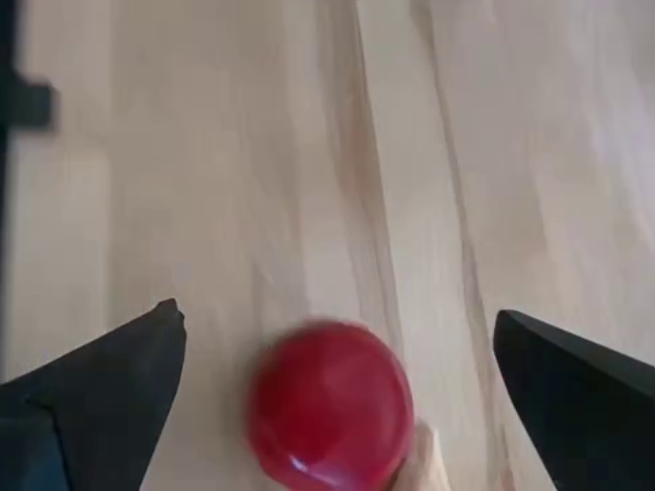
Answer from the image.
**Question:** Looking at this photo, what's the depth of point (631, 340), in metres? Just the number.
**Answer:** 0.247

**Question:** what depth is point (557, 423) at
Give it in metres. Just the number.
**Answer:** 0.087

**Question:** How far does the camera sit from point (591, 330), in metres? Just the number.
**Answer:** 0.243

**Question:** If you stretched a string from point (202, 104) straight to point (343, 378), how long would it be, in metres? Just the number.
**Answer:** 0.156

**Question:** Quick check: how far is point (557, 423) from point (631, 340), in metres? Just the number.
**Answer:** 0.201

